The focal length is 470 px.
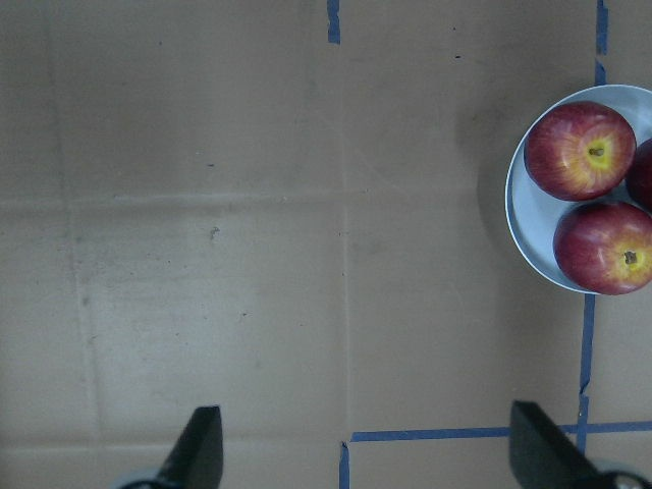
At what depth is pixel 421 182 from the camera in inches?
16.72

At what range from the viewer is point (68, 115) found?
41.4 cm

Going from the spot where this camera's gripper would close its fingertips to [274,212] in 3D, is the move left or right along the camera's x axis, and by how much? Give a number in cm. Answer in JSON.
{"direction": "left", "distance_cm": 6.0}

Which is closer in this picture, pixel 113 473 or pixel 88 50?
pixel 88 50

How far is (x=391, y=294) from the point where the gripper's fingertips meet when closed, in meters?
0.28

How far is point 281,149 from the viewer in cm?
41.9

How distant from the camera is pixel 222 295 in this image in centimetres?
44.0

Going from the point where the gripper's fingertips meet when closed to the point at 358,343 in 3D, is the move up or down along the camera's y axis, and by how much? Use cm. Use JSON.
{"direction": "down", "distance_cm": 3.5}

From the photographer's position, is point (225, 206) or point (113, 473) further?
point (113, 473)

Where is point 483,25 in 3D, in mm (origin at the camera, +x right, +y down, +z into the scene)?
(133, -188, 404)

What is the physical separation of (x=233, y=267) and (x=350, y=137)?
159 millimetres

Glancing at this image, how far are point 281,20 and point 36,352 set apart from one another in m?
0.38

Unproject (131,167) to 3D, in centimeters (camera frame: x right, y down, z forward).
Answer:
(-17.4, -7.0, 42.1)

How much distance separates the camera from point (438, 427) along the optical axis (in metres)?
0.46

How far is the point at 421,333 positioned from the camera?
446mm

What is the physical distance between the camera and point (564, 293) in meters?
0.44

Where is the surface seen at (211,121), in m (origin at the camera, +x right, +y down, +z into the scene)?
(-0.102, -0.109, 0.416)

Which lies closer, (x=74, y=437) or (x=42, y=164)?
(x=42, y=164)

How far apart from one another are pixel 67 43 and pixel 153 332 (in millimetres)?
266

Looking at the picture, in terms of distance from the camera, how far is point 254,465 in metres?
0.47

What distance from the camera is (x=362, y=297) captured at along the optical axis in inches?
17.35

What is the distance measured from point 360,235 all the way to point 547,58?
0.732 feet

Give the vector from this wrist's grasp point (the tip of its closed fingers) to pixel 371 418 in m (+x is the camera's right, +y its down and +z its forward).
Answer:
(0.030, 0.109, 0.299)

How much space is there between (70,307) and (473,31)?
1.438ft

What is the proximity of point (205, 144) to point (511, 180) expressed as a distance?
0.27 m
